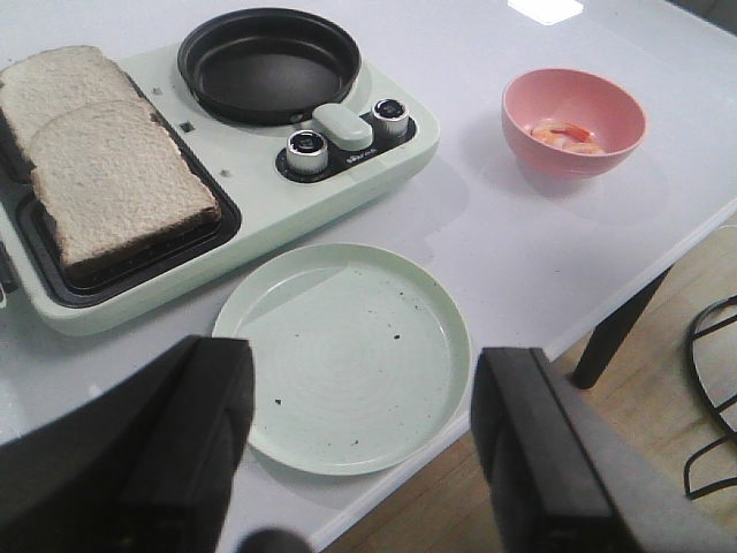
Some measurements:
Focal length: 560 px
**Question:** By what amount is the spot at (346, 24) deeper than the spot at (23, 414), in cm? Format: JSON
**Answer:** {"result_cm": 33.3}

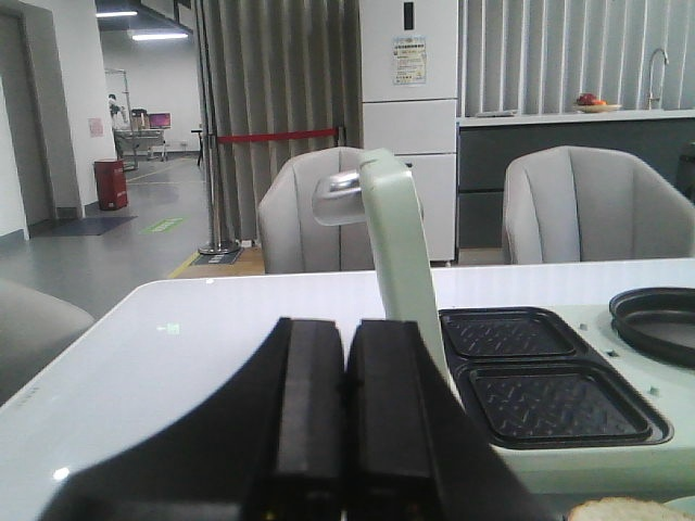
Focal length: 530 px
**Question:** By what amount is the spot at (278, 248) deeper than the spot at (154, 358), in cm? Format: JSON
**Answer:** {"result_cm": 94.6}

